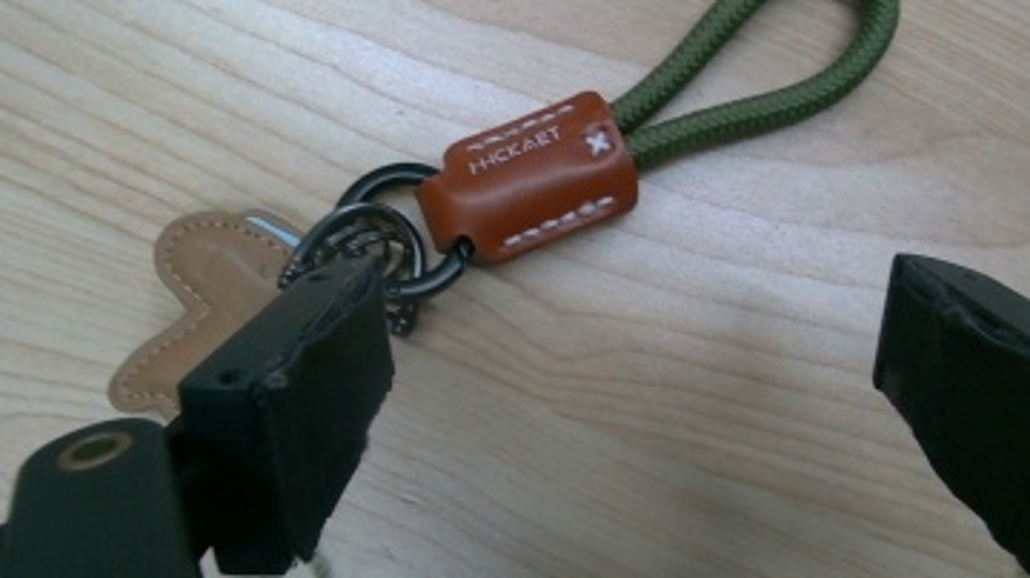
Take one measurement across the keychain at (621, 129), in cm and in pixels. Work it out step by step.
Real span: about 15.8 cm
Edges: (143, 344), (898, 6)
Apparent span = sqrt((898 - 143)^2 + (344 - 6)^2) = 827 px
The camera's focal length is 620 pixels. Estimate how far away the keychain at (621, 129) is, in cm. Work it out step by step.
Distance = focal length * real span / apparent span = 620 * 15.8 / 827 = 11.8 cm
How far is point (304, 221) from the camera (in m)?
0.124
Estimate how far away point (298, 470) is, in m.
0.066
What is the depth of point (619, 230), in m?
0.125
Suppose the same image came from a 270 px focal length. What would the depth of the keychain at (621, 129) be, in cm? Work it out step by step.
Distance = focal length * real span / apparent span = 270 * 15.8 / 827 = 5.2 cm
